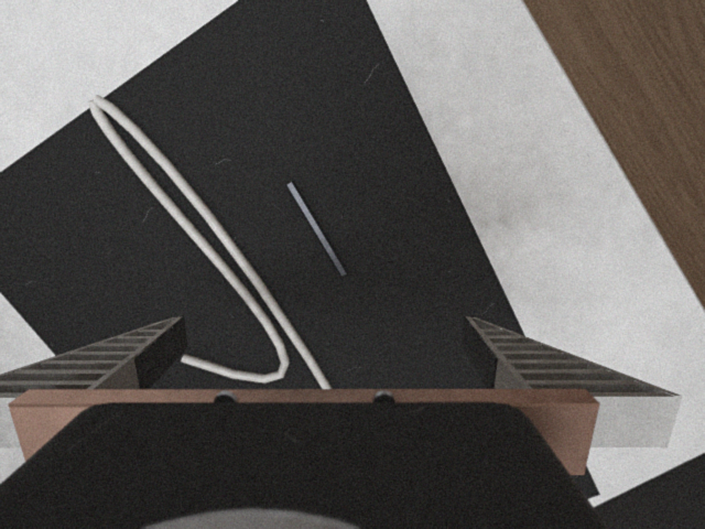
the surface at (703, 463)–the surface at (301, 175) distance (centimetres): 58
foreground pick, the surface at (582, 220) vs the surface at (703, 463): surface at (582, 220)
the surface at (301, 175) depth value (centimetres): 21
measured depth of the surface at (672, 68) (centimetres): 76
the surface at (381, 3) distance to camera (centimetres): 18
